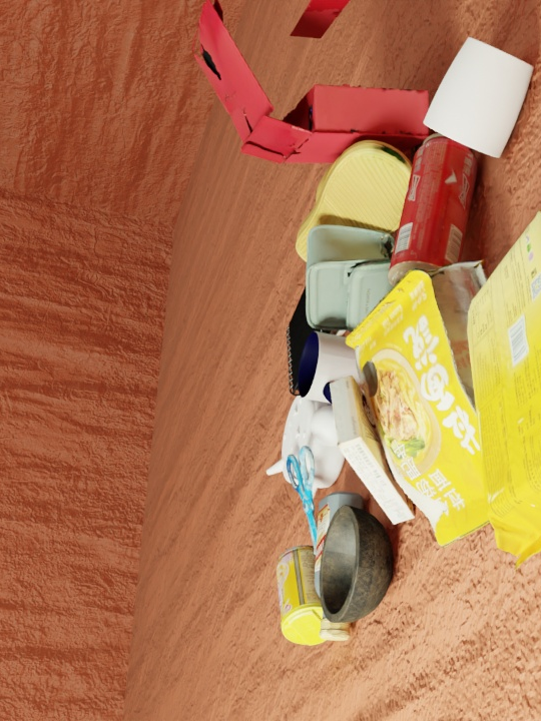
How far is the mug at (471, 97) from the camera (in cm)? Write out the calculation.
Edge pixels: (503, 51), (459, 144)
True size ≈ 9.9 cm
Apparent size = √((503 − 459)² + (144 − 51)²) = 103 px
Focal length ≈ 920 px
Depth = focal length × true size / apparent size = 920 × 9.9 / 103 = 88.4 cm
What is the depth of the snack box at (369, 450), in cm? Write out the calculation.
Edge pixels: (333, 380), (396, 524)
True size ≈ 15.6 cm
Apparent size = √((396 − 333)² + (524 − 380)²) = 157 px
Depth = focal length × true size / apparent size = 920 × 15.6 / 157 = 91.4 cm
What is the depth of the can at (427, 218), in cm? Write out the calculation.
Edge pixels: (435, 132), (405, 275)
True size ≈ 14.5 cm
Apparent size = √((435 − 405)² + (275 − 132)²) = 146 px
Depth = focal length × true size / apparent size = 920 × 14.5 / 146 = 91.4 cm
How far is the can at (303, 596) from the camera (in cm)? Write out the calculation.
Edge pixels: (295, 547), (303, 645)
True size ≈ 12.0 cm
Apparent size = √((303 − 295)² + (645 − 547)²) = 98 px
Depth = focal length × true size / apparent size = 920 × 12.0 / 98 = 112.7 cm
